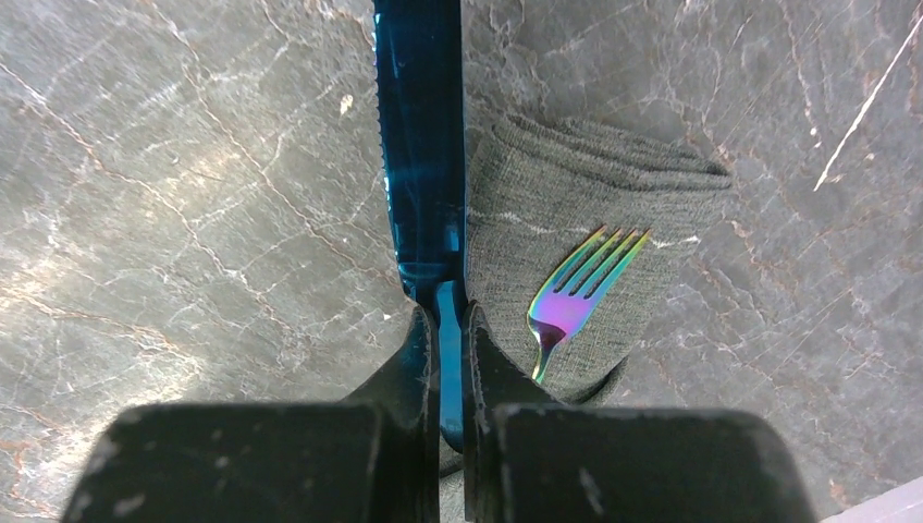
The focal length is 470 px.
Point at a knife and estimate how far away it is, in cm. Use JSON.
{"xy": [418, 24], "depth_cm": 9.1}
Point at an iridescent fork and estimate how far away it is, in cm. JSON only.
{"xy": [578, 283], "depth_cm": 16.4}
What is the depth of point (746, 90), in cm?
16.0
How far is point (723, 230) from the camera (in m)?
0.192
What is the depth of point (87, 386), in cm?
17.0
